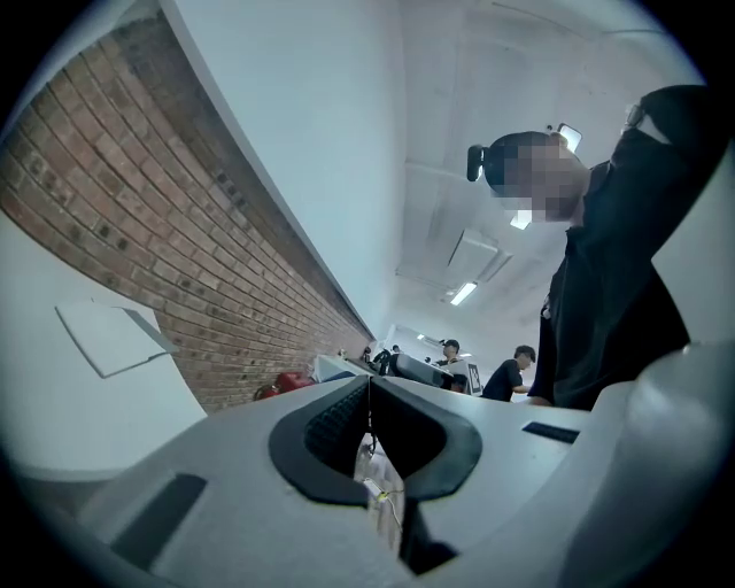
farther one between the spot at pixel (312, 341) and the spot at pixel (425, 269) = The spot at pixel (425, 269)
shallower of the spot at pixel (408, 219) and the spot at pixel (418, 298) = The spot at pixel (408, 219)
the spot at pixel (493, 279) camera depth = 304cm
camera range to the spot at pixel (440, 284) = 381cm
